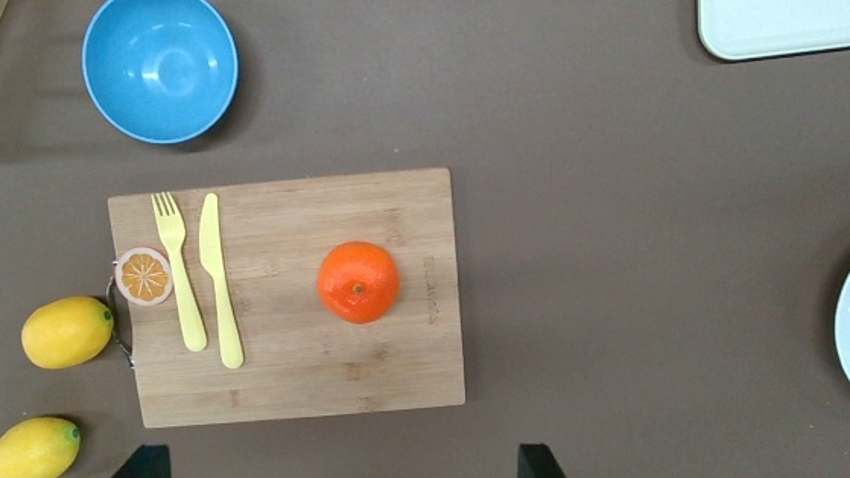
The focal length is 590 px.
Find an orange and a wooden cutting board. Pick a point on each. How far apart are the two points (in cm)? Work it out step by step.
Orange: pixel (359, 273), depth ~ 52.0 cm
Wooden cutting board: pixel (315, 364), depth ~ 58.9 cm
Gap across the image ~ 10.7 cm
Depth gap = 58.9 - 52.0 = 6.9 cm
Total distance = sqrt(gap across the image**2 + depth gap**2) = sqrt(10.7**2 + 6.9**2) = 12.7 cm
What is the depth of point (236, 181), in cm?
57.5
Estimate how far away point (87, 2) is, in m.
0.55
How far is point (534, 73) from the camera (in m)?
0.56
